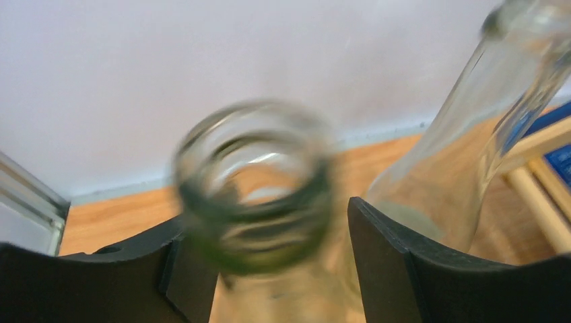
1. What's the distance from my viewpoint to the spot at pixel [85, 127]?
327 mm
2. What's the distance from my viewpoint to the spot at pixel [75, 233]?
367 mm
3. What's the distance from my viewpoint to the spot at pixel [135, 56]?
279 mm
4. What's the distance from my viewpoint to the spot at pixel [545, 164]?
211 mm
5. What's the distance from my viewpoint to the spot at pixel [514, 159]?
207 mm
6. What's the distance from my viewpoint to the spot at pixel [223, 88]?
331 mm
